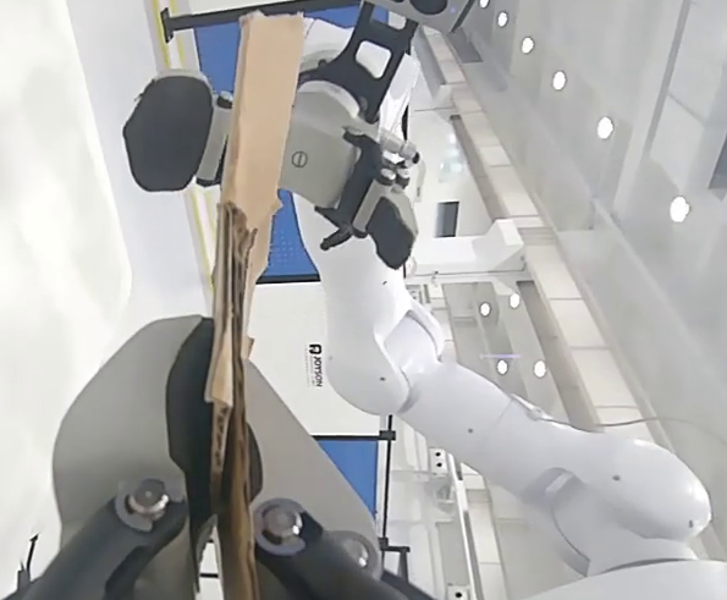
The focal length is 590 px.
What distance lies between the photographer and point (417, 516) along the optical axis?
18.311 feet

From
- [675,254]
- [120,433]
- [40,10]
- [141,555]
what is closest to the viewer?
[141,555]

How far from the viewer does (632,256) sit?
5997mm

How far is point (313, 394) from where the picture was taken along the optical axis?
164.77 inches

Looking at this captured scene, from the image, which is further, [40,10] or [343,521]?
[40,10]

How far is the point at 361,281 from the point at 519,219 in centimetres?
676.9

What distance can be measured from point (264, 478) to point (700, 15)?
245.65 inches

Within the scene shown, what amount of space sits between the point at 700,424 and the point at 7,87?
579.7 centimetres

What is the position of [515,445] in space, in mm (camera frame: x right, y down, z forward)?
(150, 146, 617)

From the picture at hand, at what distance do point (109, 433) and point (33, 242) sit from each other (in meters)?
0.449

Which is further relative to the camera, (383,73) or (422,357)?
(422,357)

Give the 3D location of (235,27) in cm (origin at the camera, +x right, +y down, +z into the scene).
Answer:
(-62.3, -133.6, 293.4)

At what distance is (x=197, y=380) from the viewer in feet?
0.373

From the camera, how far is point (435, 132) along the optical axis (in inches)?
289.13

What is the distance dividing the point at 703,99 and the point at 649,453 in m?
5.560

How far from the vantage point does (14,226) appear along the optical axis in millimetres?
437

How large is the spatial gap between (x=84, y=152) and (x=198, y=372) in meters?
0.568

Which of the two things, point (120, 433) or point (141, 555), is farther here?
point (120, 433)

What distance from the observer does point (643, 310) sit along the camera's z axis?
5877mm

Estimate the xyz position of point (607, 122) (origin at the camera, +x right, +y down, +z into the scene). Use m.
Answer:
(2.275, -1.661, 6.350)

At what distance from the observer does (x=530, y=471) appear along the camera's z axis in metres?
0.615

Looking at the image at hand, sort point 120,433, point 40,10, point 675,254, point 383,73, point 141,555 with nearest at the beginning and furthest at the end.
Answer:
point 141,555 < point 120,433 < point 383,73 < point 40,10 < point 675,254

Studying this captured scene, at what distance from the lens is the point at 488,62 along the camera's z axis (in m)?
8.082
